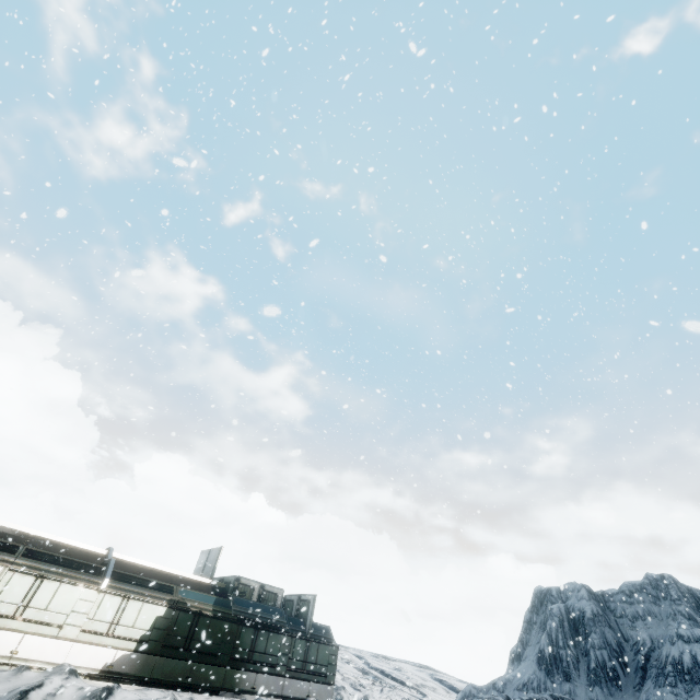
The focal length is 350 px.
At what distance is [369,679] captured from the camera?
3212 centimetres

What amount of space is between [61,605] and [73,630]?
115 cm

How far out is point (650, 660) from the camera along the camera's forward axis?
77.1 feet

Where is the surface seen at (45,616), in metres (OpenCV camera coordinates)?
(-12.49, 10.92, 14.35)

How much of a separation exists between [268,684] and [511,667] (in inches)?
966

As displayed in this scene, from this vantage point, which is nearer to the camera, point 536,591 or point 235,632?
point 235,632

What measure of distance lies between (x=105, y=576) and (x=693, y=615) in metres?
38.9

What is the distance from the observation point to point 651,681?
849 inches

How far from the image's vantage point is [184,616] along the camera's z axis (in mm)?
17375

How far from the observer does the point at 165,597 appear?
17625 millimetres

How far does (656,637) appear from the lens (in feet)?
81.7

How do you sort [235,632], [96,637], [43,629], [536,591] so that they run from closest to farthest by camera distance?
[43,629]
[96,637]
[235,632]
[536,591]

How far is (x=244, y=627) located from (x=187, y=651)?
298 cm

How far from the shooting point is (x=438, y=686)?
134 ft

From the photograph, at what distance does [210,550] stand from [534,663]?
1039 inches

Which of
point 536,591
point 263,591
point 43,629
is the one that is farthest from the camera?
point 536,591

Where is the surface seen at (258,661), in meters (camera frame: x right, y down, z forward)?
(-4.87, 16.59, 18.66)

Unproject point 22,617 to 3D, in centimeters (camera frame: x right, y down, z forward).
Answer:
(-1304, 1065, 1394)

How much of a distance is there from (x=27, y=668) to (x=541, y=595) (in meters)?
37.8

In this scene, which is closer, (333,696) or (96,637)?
(96,637)

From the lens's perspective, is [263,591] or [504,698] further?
[263,591]

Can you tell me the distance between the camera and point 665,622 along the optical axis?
84.7 feet

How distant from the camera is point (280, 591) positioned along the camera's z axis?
22.9m
